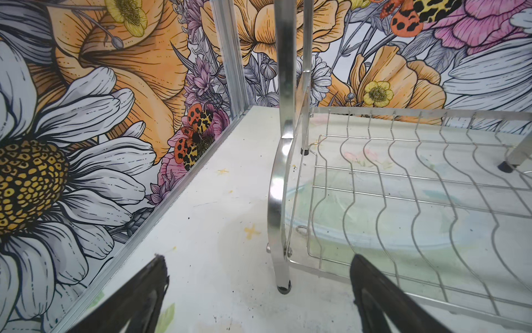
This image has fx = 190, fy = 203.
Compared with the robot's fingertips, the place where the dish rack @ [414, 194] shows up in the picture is higher.
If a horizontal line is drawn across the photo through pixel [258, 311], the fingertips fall above it.
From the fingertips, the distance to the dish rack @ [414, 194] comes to 29.8 cm.
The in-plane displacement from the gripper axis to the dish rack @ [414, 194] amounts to 23.5 cm right and 8.0 cm down.
